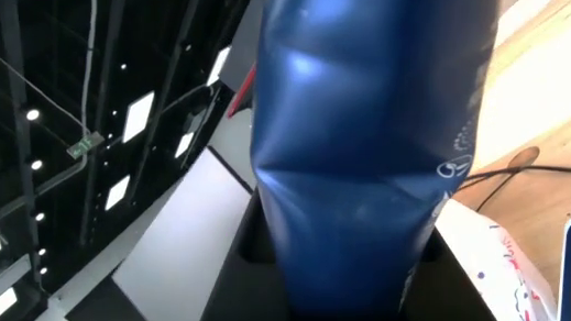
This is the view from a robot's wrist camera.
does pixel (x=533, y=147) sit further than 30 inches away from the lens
no
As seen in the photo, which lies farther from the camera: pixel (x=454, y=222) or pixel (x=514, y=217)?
pixel (x=514, y=217)
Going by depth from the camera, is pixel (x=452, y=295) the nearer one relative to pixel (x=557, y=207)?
yes
